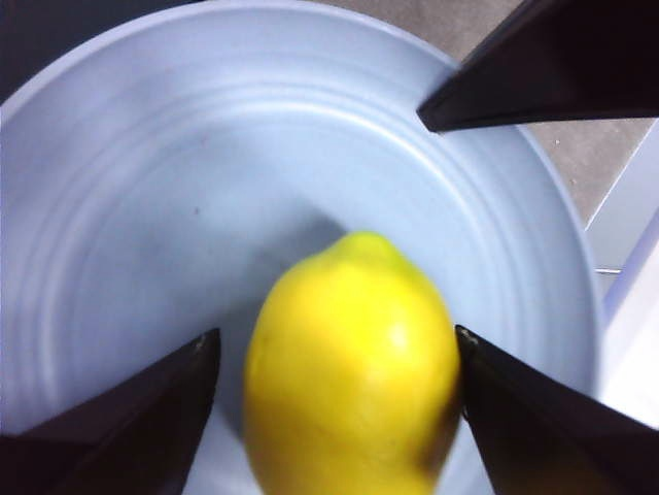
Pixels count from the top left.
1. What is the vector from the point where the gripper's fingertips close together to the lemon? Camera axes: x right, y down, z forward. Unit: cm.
[0.3, -0.4, -4.2]
